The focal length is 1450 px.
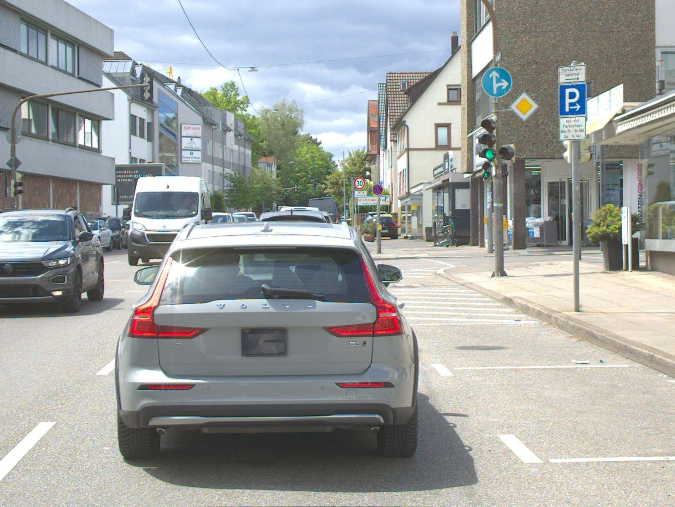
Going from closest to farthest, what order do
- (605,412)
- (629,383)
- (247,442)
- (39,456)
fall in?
(247,442), (39,456), (605,412), (629,383)

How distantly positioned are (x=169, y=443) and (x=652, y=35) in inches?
1564

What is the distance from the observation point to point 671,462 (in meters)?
9.08

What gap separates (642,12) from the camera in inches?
1797

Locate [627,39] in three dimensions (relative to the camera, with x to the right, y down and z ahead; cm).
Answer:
(915, -667, 4566)

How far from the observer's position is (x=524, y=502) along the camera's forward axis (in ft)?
25.8

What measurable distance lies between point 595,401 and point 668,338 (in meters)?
4.16

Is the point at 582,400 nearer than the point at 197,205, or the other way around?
the point at 582,400

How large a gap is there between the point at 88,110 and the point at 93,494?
228ft

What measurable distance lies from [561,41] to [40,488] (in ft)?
129

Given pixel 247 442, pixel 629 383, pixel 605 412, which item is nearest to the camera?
pixel 247 442

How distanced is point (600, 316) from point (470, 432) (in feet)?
29.0

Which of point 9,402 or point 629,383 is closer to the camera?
point 9,402

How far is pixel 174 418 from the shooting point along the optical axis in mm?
7957

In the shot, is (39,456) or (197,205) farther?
(197,205)

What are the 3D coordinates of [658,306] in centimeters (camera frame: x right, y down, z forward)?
(440, 72, 1988)

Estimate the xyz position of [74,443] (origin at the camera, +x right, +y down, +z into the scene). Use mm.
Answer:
(-1782, 1278, 9761)

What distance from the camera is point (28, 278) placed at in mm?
21026

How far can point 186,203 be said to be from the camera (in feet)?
136

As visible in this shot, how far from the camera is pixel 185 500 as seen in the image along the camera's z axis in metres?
8.01

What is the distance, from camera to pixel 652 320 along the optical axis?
17902 millimetres

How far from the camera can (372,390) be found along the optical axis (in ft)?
26.5

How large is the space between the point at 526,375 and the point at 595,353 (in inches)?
86.3
